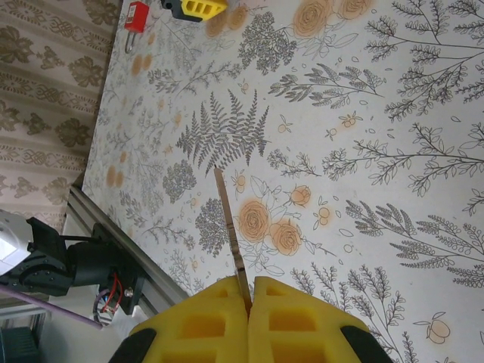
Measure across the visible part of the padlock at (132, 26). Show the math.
Real span ≈ 3.4 cm
Endpoints: (125, 25), (143, 29)
Span in pixels = √((143 − 125)² + (29 − 25)²) = 18 px
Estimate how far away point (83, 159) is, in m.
0.706
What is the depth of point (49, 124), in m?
0.642
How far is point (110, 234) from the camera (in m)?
0.501
